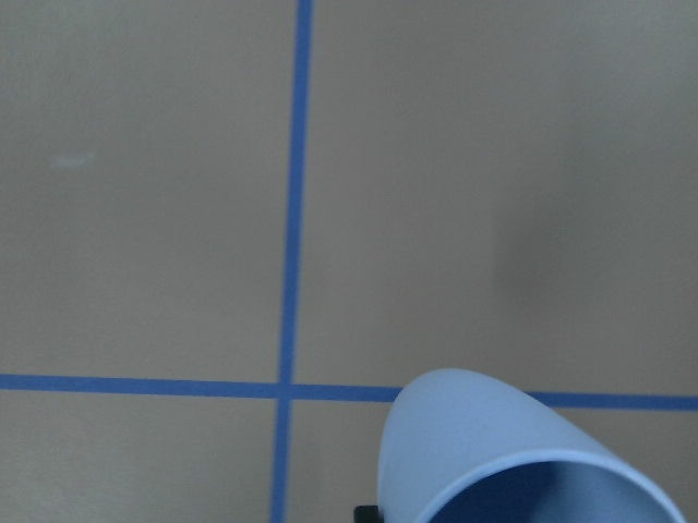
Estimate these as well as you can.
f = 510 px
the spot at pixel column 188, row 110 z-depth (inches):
12.6
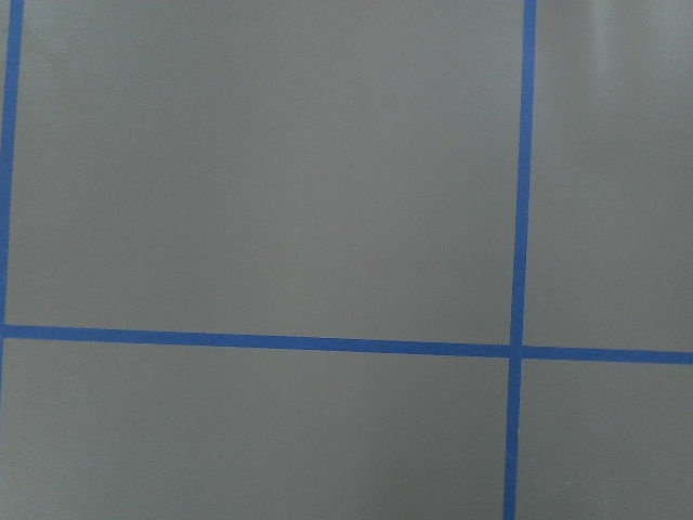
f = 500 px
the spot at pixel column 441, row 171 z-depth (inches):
15.7
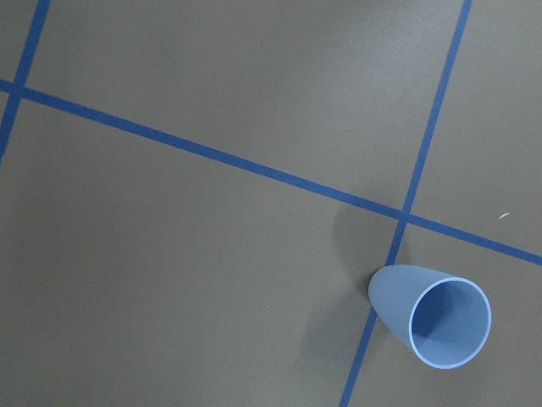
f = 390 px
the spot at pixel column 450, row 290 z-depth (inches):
15.0
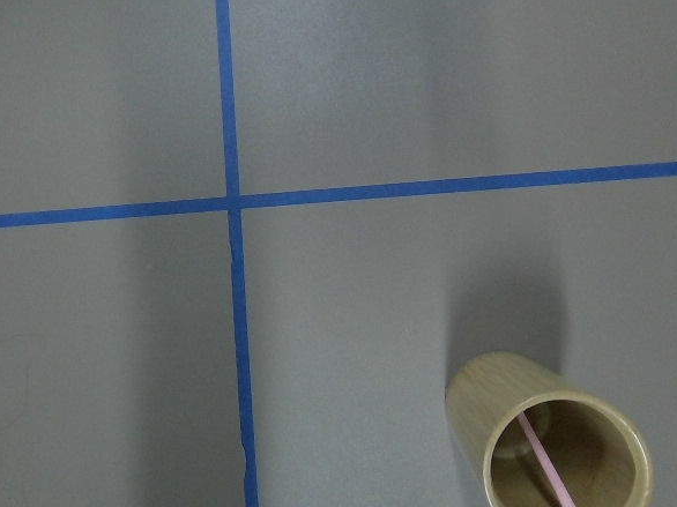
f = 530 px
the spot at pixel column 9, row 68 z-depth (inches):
16.1
